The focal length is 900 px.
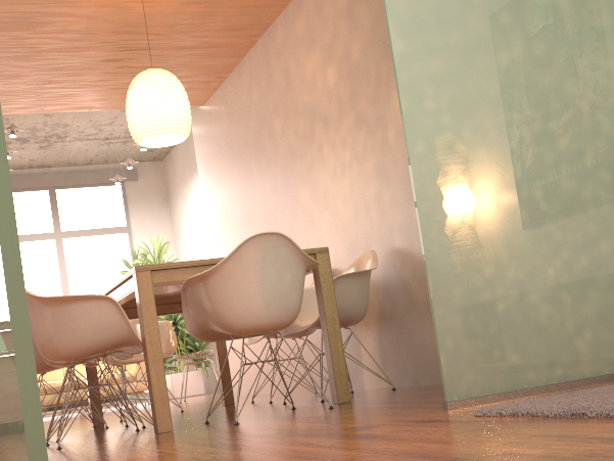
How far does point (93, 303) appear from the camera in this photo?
4.27 metres

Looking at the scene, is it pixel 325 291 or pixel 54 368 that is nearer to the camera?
pixel 325 291

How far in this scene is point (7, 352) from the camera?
2.40ft

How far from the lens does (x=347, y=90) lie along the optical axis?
19.4 ft

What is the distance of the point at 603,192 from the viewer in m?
3.60

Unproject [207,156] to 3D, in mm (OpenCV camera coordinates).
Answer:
(-959, -703, 8779)

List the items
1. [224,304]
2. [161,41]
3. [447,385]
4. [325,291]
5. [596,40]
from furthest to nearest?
[161,41] → [325,291] → [224,304] → [596,40] → [447,385]

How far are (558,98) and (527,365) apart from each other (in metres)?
1.05

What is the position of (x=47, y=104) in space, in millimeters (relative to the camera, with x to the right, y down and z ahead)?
(-2285, -1101, 7982)

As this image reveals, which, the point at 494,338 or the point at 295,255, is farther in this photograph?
the point at 295,255

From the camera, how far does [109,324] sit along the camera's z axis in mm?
4310

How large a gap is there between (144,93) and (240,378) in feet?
7.32

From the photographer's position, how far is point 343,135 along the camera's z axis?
6.03m

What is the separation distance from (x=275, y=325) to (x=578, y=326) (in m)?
1.45

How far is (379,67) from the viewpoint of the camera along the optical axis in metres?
5.52

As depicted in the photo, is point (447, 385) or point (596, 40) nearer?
point (447, 385)

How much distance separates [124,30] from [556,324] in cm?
433

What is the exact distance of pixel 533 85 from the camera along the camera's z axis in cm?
356

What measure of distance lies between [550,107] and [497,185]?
0.41 metres

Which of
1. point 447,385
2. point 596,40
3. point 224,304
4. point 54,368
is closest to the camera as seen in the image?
point 447,385

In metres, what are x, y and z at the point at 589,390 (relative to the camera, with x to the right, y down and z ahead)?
(0.89, 0.51, 2.87)

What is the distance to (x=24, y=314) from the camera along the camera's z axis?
675 millimetres

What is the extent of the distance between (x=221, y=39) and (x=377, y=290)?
2569 millimetres
